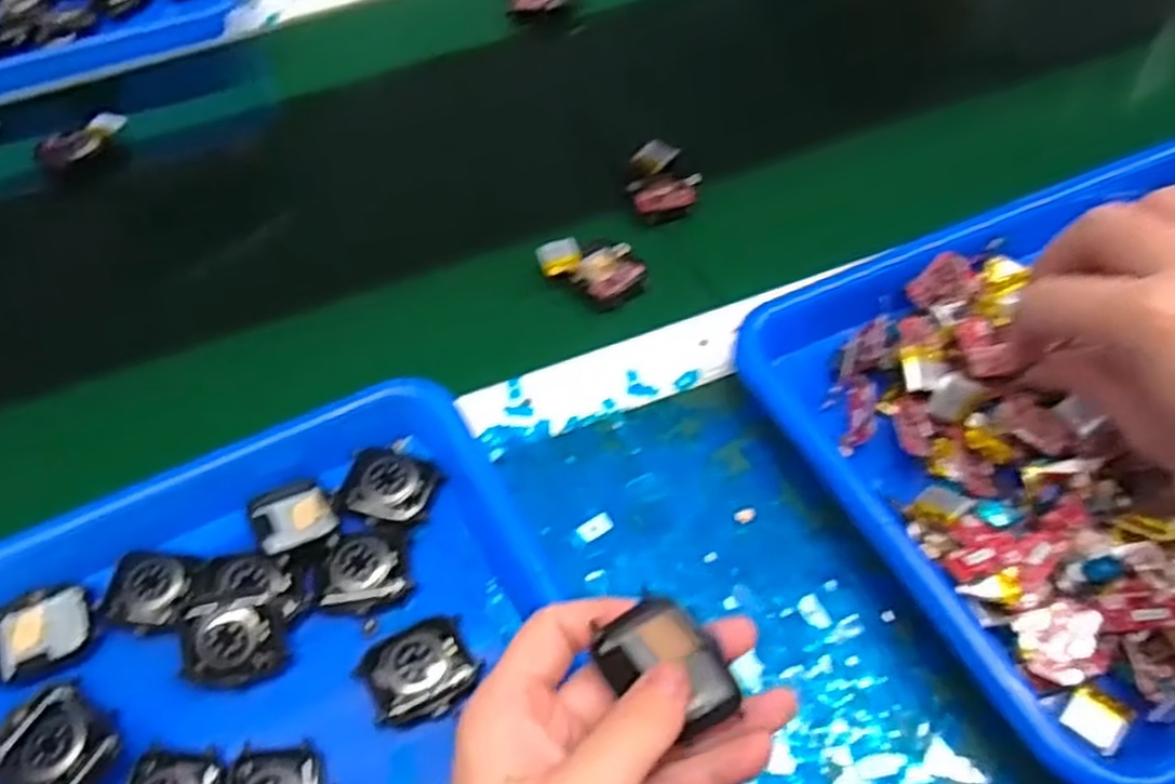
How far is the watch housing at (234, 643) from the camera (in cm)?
35.7
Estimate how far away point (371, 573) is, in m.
0.369
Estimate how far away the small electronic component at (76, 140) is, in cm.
58.0
